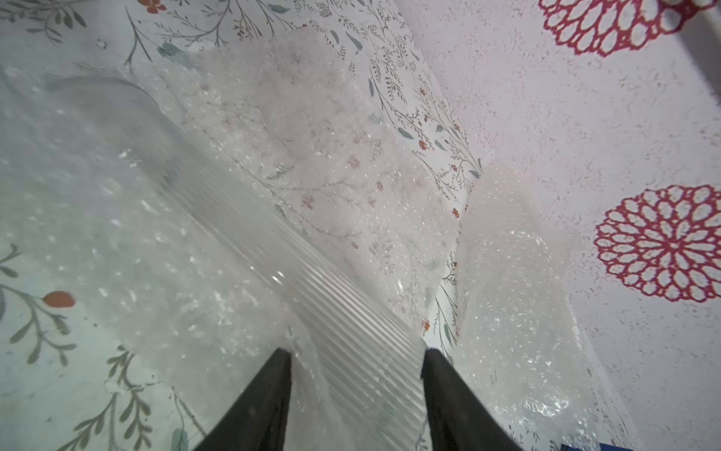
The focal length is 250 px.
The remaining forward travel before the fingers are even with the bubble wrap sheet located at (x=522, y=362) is 9.5 cm.
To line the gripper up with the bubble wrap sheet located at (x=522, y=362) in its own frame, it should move 15.3 cm to the right and 12.8 cm down.
